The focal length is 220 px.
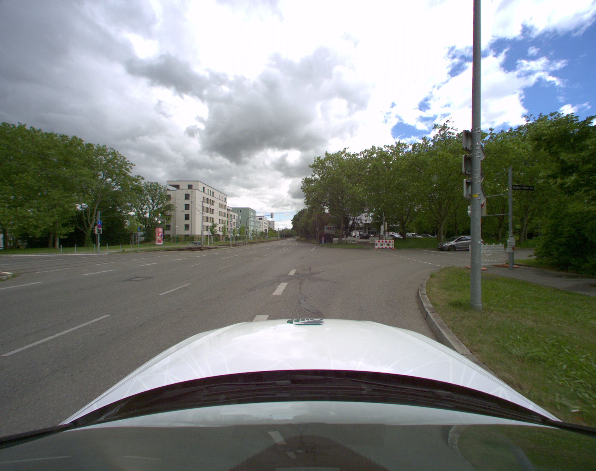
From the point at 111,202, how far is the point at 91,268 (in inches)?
1686

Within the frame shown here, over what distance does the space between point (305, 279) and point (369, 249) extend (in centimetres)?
2040

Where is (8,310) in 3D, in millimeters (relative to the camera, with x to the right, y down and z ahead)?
(-6542, 1672, 4969)

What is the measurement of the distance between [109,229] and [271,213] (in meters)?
37.5

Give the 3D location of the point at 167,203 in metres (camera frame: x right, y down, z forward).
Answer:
(-33.78, -7.66, 55.72)

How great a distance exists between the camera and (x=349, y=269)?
33.4 ft

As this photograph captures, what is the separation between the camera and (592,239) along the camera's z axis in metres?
8.19

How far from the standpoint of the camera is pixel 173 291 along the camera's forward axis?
20.9 feet

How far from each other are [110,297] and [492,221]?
62.0 meters

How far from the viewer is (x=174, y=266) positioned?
40.0ft

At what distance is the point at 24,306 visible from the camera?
203 inches

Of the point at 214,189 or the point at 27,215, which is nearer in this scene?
the point at 27,215

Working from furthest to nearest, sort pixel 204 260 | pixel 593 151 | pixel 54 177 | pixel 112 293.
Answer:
pixel 54 177 > pixel 204 260 > pixel 593 151 > pixel 112 293

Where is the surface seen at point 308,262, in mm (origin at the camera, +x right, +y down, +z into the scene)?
(378, 1634, 12991)

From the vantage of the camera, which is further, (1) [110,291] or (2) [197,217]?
(2) [197,217]

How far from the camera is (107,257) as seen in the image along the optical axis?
20400mm

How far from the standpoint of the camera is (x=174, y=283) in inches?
297

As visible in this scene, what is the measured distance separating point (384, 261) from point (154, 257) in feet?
61.4

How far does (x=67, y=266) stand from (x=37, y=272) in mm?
2541

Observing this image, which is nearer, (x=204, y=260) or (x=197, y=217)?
(x=204, y=260)

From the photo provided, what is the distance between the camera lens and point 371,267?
10512 mm

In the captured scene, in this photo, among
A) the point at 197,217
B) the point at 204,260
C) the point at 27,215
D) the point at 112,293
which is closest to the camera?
the point at 112,293

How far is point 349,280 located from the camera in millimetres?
7595
